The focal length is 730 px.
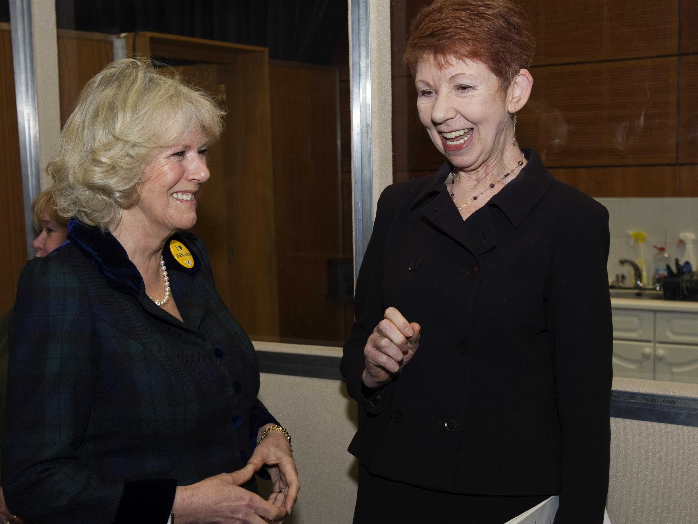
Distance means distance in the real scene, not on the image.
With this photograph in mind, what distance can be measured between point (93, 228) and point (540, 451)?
894 millimetres

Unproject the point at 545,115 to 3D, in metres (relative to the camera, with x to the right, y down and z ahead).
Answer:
(1.01, -0.75, 3.80)

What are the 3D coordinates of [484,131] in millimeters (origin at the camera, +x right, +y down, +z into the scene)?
(242, -233, 1317)

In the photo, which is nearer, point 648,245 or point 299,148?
point 299,148

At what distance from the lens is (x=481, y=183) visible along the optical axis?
55.0 inches

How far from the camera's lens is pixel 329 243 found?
2465 mm

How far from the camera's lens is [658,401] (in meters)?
1.76

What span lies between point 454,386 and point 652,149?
2616mm

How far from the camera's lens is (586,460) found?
1.23m

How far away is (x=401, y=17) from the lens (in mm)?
2143

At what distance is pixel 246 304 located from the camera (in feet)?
8.54

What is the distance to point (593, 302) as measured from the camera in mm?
1220

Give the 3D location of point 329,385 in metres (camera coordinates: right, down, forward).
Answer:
(-0.06, 0.37, 2.16)

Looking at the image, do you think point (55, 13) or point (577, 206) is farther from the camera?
point (55, 13)

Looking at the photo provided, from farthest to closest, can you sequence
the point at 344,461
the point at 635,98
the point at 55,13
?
the point at 635,98 > the point at 55,13 > the point at 344,461

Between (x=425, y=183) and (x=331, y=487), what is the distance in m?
1.08

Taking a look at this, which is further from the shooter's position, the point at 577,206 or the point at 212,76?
the point at 212,76

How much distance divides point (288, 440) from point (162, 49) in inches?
66.9

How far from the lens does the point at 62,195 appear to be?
1.36 metres

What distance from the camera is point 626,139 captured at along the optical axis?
3685 mm

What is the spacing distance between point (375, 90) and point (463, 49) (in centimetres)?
78

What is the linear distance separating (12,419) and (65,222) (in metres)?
0.93

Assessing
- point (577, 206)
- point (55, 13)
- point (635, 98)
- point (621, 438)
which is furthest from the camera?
point (635, 98)
